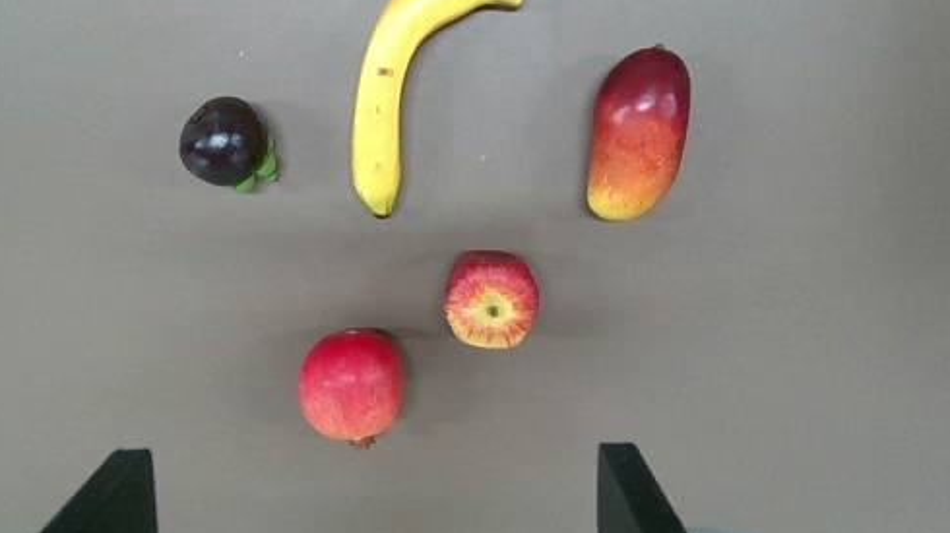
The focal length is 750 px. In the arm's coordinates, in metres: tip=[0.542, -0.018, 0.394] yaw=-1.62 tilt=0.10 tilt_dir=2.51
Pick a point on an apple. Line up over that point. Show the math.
Apple: at (491, 297)
Going straight down, the gripper lands at: (443, 171)
Error right in the picture ≈ 0.034 m
Error up in the picture ≈ -0.078 m
Picture right, in the arm's axes = (cos(yaw), sin(yaw)) = (cos(-1.62), sin(-1.62)) = (-0.049, -0.999)
Picture up, in the arm's axes = (-sin(yaw), cos(yaw)) = (0.999, -0.049)
Move = error right × picture right + error up × picture up = 0.034 × (-0.049, -0.999) + (-0.078) × (0.999, -0.049) = (-0.080, -0.030) m
Goal = tip + move = (0.542, -0.018) + (-0.080, -0.030) = (0.462, -0.048) m
Distance to move = √((-0.080)² + (-0.030)²) = 0.085 m
Lined up already (within 0.02 m)? 0.085 ≥ 0.02, so no
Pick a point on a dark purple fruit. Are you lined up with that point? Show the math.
Dark purple fruit: at (223, 142)
Going straight down, the gripper lands at: (443, 171)
Error right in the picture ≈ -0.145 m
Error up in the picture ≈ 0.031 m
Picture right, in the arm's axes = (cos(yaw), sin(yaw)) = (cos(-1.62), sin(-1.62)) = (-0.049, -0.999)
Picture up, in the arm's axes = (-sin(yaw), cos(yaw)) = (0.999, -0.049)
Move = error right × picture right + error up × picture up = -0.145 × (-0.049, -0.999) + 0.031 × (0.999, -0.049) = (0.038, 0.143) m
Goal = tip + move = (0.542, -0.018) + (0.038, 0.143) = (0.580, 0.125) m
Distance to move = √(0.038² + 0.143²) = 0.148 m
Lined up (within 0.02 m)? 0.148 ≥ 0.02, so no
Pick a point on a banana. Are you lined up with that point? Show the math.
Banana: at (394, 76)
Going straight down, the gripper lands at: (443, 171)
Error right in the picture ≈ -0.031 m
Error up in the picture ≈ 0.072 m
Picture right, in the arm's axes = (cos(yaw), sin(yaw)) = (cos(-1.62), sin(-1.62)) = (-0.049, -0.999)
Picture up, in the arm's axes = (-sin(yaw), cos(yaw)) = (0.999, -0.049)
Move = error right × picture right + error up × picture up = -0.031 × (-0.049, -0.999) + 0.072 × (0.999, -0.049) = (0.073, 0.027) m
Goal = tip + move = (0.542, -0.018) + (0.073, 0.027) = (0.615, 0.009) m
Distance to move = √(0.073² + 0.027²) = 0.078 m
Lined up (within 0.02 m)? 0.078 ≥ 0.02, so no
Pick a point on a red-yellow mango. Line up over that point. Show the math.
Red-yellow mango: at (636, 134)
Going straight down, the gripper lands at: (443, 171)
Error right in the picture ≈ 0.130 m
Error up in the picture ≈ 0.031 m
Picture right, in the arm's axes = (cos(yaw), sin(yaw)) = (cos(-1.62), sin(-1.62)) = (-0.049, -0.999)
Picture up, in the arm's axes = (-sin(yaw), cos(yaw)) = (0.999, -0.049)
Move = error right × picture right + error up × picture up = 0.130 × (-0.049, -0.999) + 0.031 × (0.999, -0.049) = (0.025, -0.131) m
Goal = tip + move = (0.542, -0.018) + (0.025, -0.131) = (0.567, -0.149) m
Distance to move = √(0.025² + (-0.131)²) = 0.133 m
Lined up already (within 0.02 m)? 0.133 ≥ 0.02, so no
